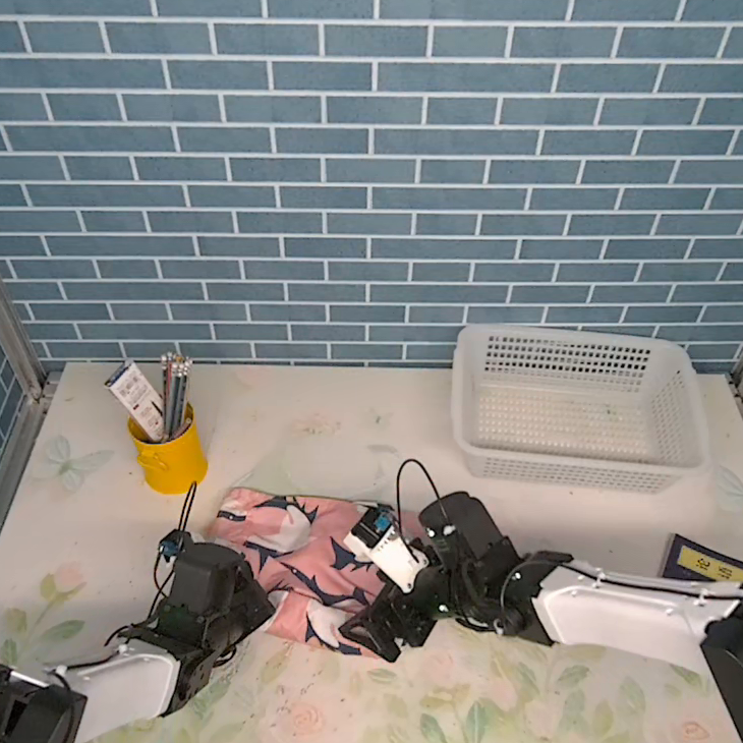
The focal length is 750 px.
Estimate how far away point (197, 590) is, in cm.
72.2
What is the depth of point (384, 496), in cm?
107.4
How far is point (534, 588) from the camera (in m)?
0.657
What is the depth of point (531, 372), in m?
1.197
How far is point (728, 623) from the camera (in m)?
0.523
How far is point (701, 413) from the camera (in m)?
1.054
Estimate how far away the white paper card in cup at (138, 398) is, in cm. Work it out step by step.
Actual span ≈ 10.8 cm
Endpoints: (114, 367), (163, 428)
Span in the image = √((163 - 114)² + (428 - 367)²) = 78 px
Depth = focal length × actual span / span in the image = 750 × 10.8 / 78 = 103.8 cm
